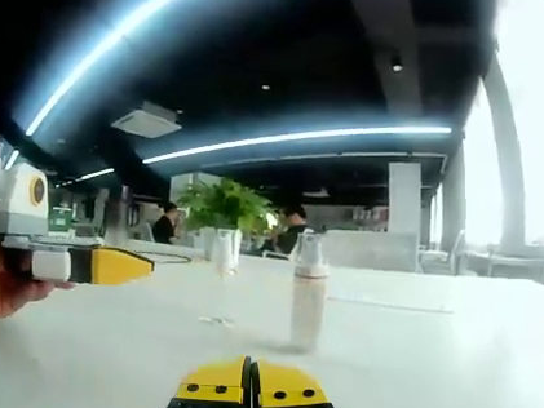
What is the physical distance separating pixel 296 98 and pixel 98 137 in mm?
3583

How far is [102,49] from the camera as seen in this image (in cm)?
213.0

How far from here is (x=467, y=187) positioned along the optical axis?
3.452 meters

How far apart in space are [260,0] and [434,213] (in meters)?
5.291

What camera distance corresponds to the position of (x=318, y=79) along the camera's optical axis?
9.762 feet

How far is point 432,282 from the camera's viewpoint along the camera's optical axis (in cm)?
75.1

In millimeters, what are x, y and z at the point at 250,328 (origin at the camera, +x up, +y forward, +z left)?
(-154, 314, 26)

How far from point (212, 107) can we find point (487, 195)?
12.422ft

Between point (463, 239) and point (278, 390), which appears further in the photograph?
point (463, 239)

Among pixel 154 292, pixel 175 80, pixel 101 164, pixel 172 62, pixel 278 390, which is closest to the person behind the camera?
pixel 278 390

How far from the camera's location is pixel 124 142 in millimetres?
4508

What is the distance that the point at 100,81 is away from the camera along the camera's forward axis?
2853 millimetres

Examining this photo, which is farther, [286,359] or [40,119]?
[40,119]

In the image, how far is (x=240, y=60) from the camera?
8.938ft

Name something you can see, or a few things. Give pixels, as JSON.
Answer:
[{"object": "white counter", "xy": [508, 387]}]

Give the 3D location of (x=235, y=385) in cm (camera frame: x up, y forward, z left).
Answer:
(-6.0, 7.7, 1.2)

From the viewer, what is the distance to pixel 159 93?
330.4cm

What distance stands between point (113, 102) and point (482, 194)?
5.140 meters
